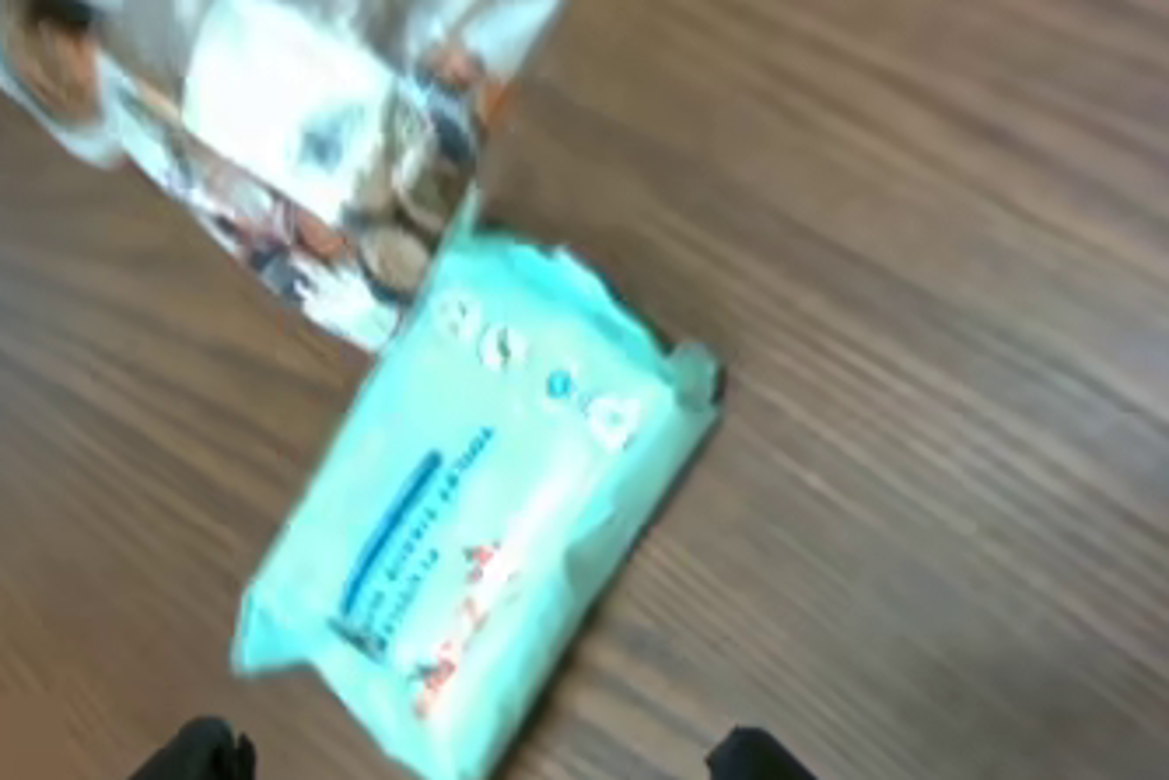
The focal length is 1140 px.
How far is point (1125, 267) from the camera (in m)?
0.206
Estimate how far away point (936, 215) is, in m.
0.225
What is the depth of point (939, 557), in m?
0.217
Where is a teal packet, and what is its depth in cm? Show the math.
Pixel: (526, 424)
Edge pixels: (345, 706), (607, 288)
Size in pixels = sqrt((607 - 345)^2 + (706 - 288)^2) = 493 px
True size: about 11.0 cm
Depth = focal length * true size / size in pixels = 1140 * 11.0 / 493 = 25.4 cm
